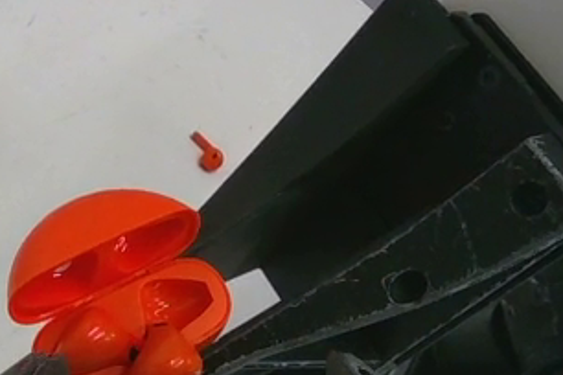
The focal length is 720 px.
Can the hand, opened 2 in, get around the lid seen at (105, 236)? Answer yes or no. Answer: yes
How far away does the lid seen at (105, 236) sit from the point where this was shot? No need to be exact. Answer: 6 in
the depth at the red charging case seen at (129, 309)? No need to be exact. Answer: 6 in
